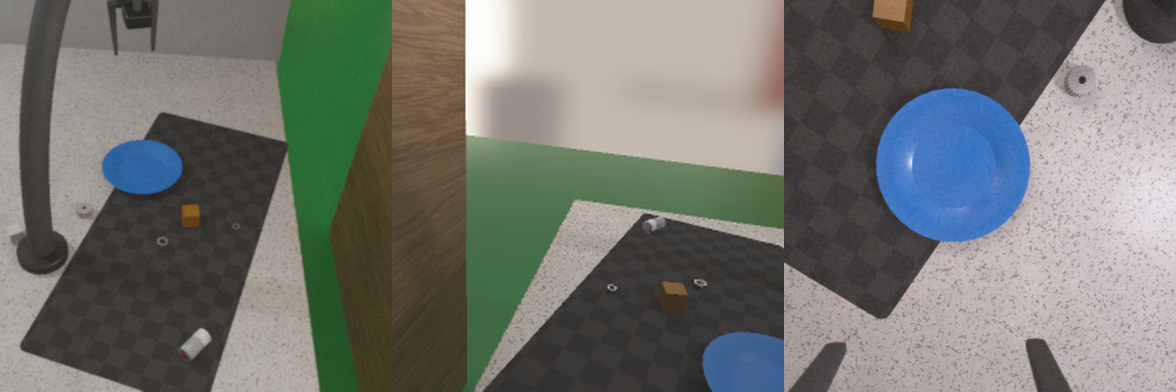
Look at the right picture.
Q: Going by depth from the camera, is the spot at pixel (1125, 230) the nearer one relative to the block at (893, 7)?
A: no
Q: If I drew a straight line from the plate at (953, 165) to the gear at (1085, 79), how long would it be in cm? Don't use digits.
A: seventeen centimetres
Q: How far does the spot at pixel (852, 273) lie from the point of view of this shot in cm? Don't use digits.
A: thirty-eight centimetres
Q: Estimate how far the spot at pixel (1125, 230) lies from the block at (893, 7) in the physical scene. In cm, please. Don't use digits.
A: thirty-five centimetres
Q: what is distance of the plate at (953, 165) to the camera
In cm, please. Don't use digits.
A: thirty-six centimetres
